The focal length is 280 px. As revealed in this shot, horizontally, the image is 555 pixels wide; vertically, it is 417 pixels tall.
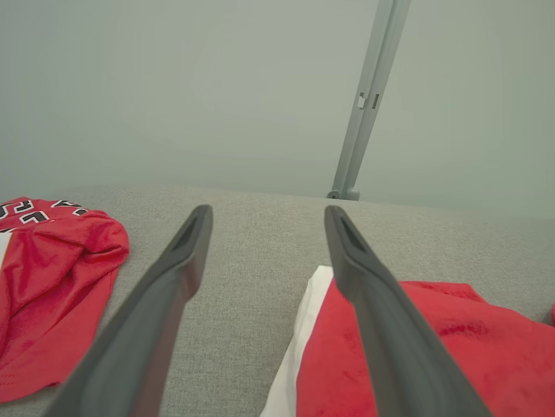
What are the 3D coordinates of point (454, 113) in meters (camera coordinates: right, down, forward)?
(0.444, -0.240, 0.724)

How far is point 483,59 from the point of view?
662mm

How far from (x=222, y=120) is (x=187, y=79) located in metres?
0.12

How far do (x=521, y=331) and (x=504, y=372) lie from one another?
0.05m

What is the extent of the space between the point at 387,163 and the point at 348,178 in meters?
0.11

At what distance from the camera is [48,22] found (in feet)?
1.75

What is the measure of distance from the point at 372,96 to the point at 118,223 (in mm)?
634

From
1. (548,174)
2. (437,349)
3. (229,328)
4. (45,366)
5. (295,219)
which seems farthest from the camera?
(548,174)

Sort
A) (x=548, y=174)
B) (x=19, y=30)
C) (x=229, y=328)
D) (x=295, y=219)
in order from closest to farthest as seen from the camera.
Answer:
(x=229, y=328)
(x=295, y=219)
(x=19, y=30)
(x=548, y=174)

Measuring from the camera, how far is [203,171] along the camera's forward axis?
2.431ft

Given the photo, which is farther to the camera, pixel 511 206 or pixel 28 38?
pixel 511 206

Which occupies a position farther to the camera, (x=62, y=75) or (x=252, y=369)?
(x=62, y=75)

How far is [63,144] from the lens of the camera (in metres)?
0.67

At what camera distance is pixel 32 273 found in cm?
22.8

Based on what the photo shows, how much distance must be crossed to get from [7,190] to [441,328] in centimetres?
101.8

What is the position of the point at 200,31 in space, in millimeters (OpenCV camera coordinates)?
(-163, -376, 575)

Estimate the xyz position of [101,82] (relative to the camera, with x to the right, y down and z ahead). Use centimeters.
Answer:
(-40.0, -28.7, 60.5)

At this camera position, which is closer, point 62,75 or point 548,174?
point 62,75

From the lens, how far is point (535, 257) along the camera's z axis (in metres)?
0.41

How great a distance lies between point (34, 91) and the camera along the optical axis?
599 mm

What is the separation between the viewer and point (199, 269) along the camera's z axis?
0.09m

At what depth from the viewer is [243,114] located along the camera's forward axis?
67.4 centimetres

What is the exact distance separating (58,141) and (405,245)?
0.80 meters
